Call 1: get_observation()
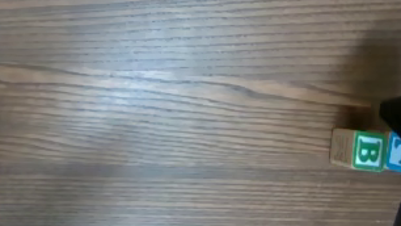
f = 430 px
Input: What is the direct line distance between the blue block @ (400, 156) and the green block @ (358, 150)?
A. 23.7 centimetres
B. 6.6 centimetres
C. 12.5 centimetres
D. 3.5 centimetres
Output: D
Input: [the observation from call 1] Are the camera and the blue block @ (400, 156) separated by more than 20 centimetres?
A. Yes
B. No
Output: A
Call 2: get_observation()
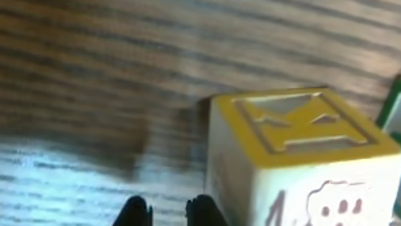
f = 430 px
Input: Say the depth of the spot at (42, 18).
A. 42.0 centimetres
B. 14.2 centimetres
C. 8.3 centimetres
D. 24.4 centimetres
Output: C
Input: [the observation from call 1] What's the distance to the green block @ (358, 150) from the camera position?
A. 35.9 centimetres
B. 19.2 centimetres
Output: A
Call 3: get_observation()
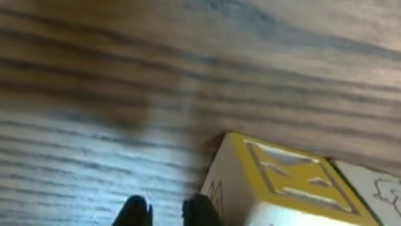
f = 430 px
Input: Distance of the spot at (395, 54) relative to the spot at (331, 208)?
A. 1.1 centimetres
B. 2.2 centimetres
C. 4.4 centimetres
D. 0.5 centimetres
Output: C
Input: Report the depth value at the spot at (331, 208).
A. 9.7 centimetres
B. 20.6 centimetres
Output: A
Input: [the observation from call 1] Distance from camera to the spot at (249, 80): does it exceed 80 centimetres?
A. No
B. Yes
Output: A
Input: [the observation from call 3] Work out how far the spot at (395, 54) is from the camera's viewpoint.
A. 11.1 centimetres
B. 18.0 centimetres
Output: A
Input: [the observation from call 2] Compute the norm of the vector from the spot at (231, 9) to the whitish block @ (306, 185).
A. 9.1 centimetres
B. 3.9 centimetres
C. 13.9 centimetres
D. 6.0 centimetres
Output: B
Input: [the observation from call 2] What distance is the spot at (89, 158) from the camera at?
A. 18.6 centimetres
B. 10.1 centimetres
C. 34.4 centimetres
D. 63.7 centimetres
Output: B
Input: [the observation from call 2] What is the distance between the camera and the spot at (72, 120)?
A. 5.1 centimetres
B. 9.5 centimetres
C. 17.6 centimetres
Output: B
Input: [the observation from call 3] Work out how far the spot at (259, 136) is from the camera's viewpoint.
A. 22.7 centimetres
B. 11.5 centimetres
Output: B
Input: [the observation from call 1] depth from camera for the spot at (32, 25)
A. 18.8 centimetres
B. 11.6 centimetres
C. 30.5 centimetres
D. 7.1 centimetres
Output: C
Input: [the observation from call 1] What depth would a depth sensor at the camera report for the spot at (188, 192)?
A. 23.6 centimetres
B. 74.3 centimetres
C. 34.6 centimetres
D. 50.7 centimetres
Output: C
